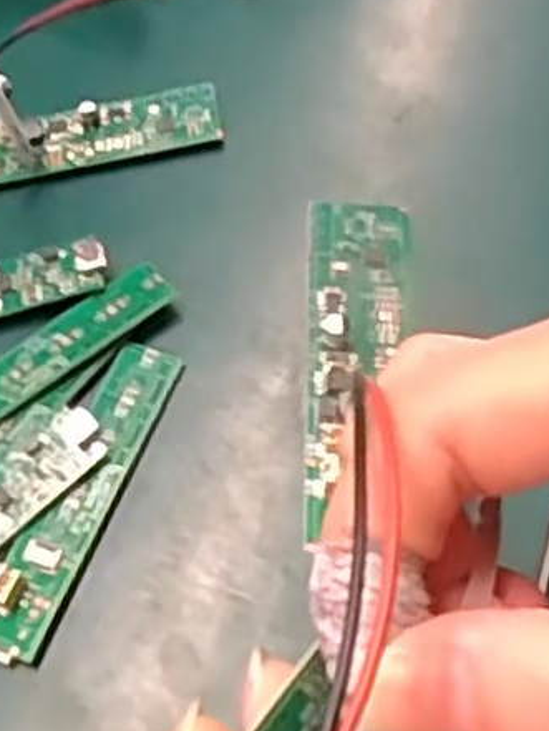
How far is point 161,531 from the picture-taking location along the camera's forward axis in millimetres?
275

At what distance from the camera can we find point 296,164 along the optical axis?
0.326 metres

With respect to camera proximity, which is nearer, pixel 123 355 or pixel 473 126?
pixel 123 355

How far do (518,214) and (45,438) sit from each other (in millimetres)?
148

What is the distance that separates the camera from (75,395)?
289 mm

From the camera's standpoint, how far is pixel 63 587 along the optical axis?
26.7 centimetres

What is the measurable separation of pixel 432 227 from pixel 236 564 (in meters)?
0.113

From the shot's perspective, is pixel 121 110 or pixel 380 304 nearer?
pixel 380 304

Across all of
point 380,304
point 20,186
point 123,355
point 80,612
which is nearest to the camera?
point 380,304

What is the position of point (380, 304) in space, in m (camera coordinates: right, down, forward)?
(0.022, -0.013, 0.227)

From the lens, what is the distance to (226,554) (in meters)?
0.271

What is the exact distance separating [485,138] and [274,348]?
0.319ft

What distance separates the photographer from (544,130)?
33.3 cm

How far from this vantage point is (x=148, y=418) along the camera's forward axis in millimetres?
287

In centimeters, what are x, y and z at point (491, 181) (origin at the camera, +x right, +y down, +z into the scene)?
(6.5, -5.5, 32.5)

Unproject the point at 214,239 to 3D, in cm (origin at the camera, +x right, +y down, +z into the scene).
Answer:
(-1.7, -3.6, 31.7)

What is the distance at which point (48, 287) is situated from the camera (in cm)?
30.4

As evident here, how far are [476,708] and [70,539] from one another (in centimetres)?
16.1

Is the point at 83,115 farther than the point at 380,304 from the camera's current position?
Yes

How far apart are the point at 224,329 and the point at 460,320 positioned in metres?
0.067

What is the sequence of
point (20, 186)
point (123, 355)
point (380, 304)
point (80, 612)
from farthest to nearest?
point (20, 186), point (123, 355), point (80, 612), point (380, 304)

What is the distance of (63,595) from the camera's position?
26.6 cm

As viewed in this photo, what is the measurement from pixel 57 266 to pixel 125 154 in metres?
0.045
